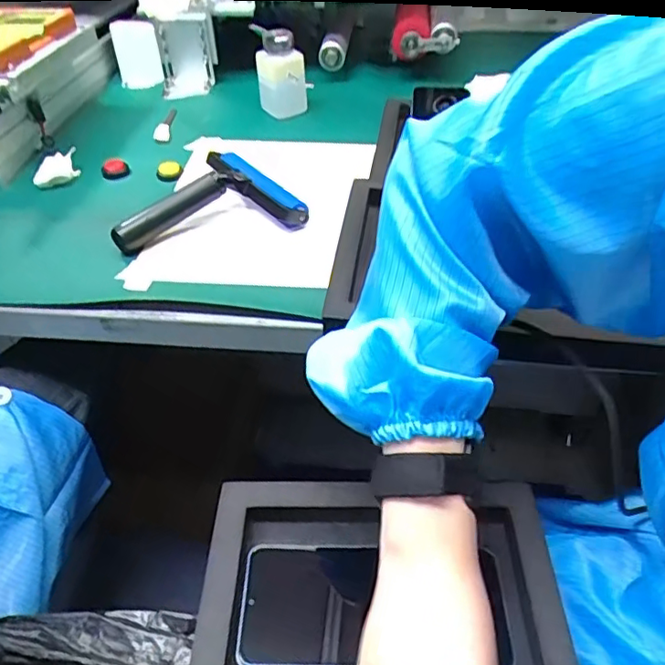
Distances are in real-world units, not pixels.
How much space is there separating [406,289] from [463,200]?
55 mm

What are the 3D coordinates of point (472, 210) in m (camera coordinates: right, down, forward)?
(0.071, -0.061, 0.286)

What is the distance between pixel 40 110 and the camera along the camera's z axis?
0.754 m

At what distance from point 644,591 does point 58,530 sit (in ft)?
1.768

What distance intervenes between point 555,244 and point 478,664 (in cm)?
20.0

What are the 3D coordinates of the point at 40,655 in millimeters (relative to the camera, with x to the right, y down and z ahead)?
(-211, 233, 411)

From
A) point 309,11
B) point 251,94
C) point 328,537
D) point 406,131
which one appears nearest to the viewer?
point 406,131

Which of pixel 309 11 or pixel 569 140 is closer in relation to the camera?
pixel 569 140

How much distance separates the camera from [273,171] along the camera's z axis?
82.8 centimetres

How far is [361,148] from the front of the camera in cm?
77.1

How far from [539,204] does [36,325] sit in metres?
0.473

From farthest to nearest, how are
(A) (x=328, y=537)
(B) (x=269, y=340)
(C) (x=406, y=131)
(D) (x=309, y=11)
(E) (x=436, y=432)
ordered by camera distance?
1. (D) (x=309, y=11)
2. (B) (x=269, y=340)
3. (A) (x=328, y=537)
4. (C) (x=406, y=131)
5. (E) (x=436, y=432)

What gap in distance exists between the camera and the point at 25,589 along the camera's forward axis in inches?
21.63

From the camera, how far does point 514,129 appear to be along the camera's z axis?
267mm

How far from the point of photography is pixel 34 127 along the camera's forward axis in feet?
2.471

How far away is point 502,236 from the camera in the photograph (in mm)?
319

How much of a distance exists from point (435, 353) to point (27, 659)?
0.373 m

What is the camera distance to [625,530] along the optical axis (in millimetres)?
442

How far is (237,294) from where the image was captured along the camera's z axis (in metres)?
0.519

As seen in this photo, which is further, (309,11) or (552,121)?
(309,11)

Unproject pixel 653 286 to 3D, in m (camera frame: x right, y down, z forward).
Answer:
(0.168, -0.024, 0.298)

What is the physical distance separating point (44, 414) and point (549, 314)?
0.510 metres

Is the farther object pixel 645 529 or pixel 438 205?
pixel 645 529
